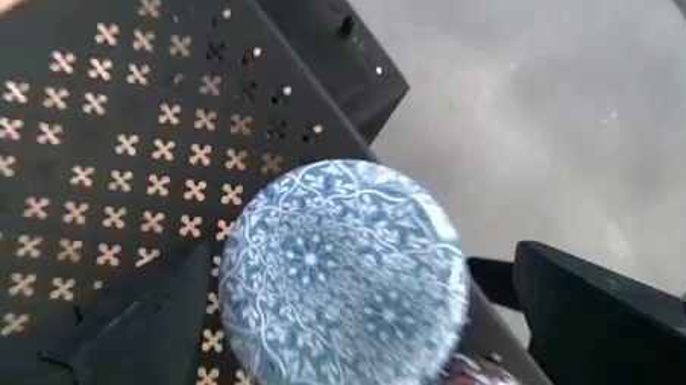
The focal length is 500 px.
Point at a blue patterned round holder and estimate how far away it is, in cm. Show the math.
Position in the image: (343, 282)
Edge pixels: (223, 324), (462, 253)
Span in the image = √((462 − 223)² + (324 − 253)²) = 249 px
Physical span ≈ 6.1 cm
Distance from the camera = focal length × physical span ÷ span in the image = 500 × 6.1 ÷ 249 = 12.2 cm
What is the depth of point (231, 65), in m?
0.162
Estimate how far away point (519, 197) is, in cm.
127.1
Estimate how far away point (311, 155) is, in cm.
16.3
